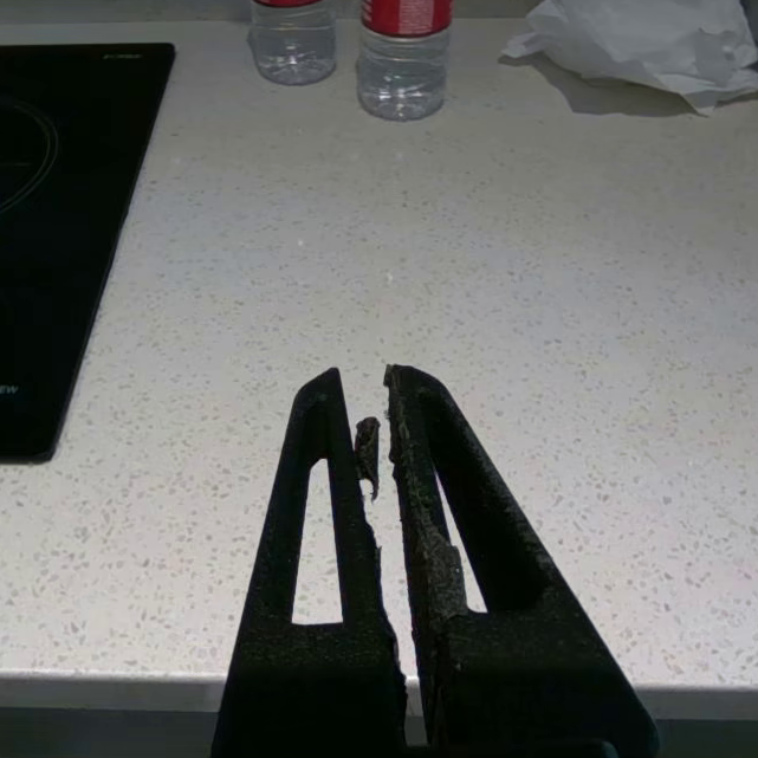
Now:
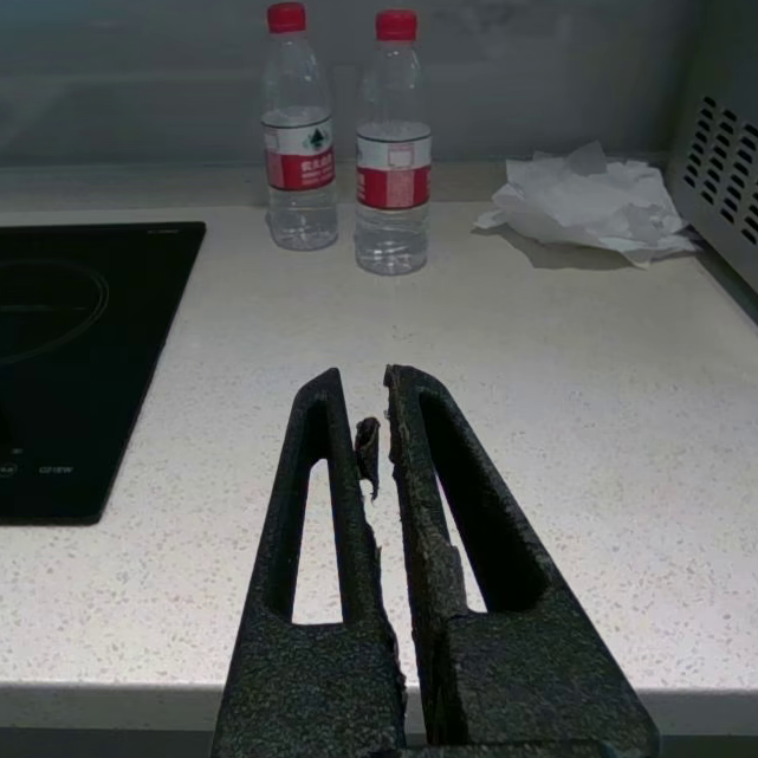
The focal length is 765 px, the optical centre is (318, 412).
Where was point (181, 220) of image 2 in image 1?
[145, 41]
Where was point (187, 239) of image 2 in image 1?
[152, 67]
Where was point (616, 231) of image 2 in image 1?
[679, 66]
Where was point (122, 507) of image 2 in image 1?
[79, 439]
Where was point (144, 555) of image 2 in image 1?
[107, 504]
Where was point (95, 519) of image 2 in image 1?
[47, 455]
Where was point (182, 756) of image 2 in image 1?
[161, 729]
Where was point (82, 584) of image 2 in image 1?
[33, 543]
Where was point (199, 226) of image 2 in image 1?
[166, 49]
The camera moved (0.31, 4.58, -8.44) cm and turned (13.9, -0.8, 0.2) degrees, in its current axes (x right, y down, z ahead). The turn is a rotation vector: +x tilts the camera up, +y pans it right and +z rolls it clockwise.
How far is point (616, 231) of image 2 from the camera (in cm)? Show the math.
Match in image 1: (679, 66)
Lens distortion: small
Without the rotation = (679, 66) rotated by (-13.9, 0.8, -0.2) degrees = (664, 268)
Shift in x = 664 - 616 = 48 px
Pixels from centre = 664 - 318 = 346 px
Depth = (focal length * move right - pixels from centre * move ahead) / shift = (765 * 0.31 - 346 * (-8.44)) / 48 = (237.15 - (-2920.24)) / 48 = 3157.39 / 48 = 65.8 cm
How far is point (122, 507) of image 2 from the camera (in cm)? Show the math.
Match in image 1: (79, 439)
Lens distortion: small
Without the rotation = (79, 439) rotated by (-13.9, 0.8, -0.2) degrees = (82, 631)
Shift in y = 631 - 507 = 124 px
Pixels from centre = 631 - 412 = 219 px
Depth = (focal length * move down - pixels from centre * move ahead) / shift = (765 * 4.58 - 219 * (-8.44)) / 124 = (3503.7 - (-1848.36)) / 124 = 5352.06 / 124 = 43.2 cm
